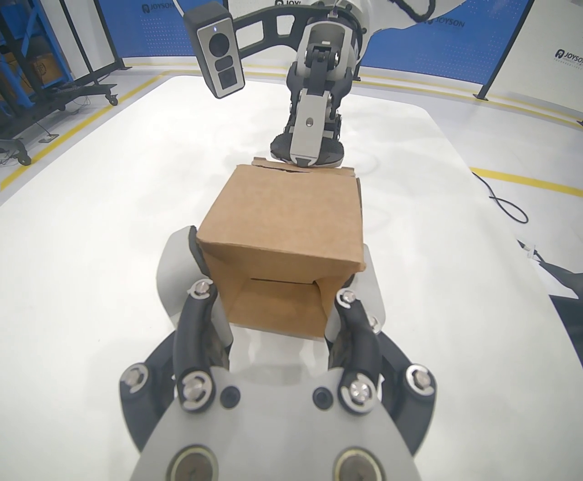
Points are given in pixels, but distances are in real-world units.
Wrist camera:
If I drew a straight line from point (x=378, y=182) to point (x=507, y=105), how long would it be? 351.4 centimeters
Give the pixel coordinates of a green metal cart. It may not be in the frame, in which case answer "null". null
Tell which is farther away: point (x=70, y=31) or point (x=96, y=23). point (x=96, y=23)
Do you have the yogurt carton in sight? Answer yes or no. no
